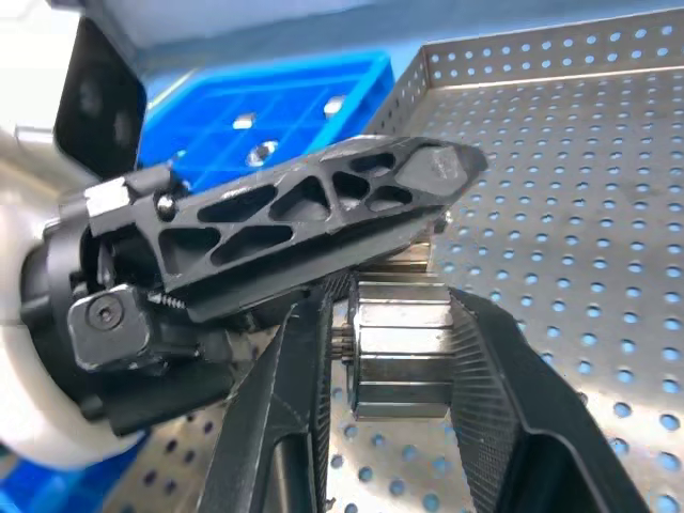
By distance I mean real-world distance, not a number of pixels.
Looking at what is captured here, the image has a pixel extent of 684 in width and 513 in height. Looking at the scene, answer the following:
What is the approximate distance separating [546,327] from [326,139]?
18.0cm

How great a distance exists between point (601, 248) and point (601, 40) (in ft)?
0.622

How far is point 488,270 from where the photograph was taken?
0.246m

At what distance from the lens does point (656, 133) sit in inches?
10.65

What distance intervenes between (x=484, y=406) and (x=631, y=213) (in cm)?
22.7

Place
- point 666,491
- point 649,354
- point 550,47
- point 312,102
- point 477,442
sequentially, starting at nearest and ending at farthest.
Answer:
point 477,442 < point 666,491 < point 649,354 < point 550,47 < point 312,102

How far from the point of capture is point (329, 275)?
95mm

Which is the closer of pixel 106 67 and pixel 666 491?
pixel 106 67

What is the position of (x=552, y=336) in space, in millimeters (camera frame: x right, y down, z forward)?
(106, 39, 210)

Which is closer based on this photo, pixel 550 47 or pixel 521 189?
pixel 521 189

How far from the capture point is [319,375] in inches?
2.65

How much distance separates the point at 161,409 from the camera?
0.326 feet

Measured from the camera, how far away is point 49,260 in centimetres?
8.8

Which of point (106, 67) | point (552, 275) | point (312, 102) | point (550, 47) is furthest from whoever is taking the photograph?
point (312, 102)

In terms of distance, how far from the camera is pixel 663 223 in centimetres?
22.8

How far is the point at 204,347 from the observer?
0.323 ft

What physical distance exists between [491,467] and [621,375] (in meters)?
0.159

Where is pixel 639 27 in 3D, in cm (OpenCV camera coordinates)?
(21.6, -16.5, 30.2)

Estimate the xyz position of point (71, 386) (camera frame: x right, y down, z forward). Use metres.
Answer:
(-0.059, 0.028, 0.092)

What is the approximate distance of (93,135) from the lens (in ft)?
0.355

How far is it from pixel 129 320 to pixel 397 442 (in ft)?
0.516

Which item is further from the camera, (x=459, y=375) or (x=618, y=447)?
(x=618, y=447)

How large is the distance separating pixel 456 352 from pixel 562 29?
0.342m
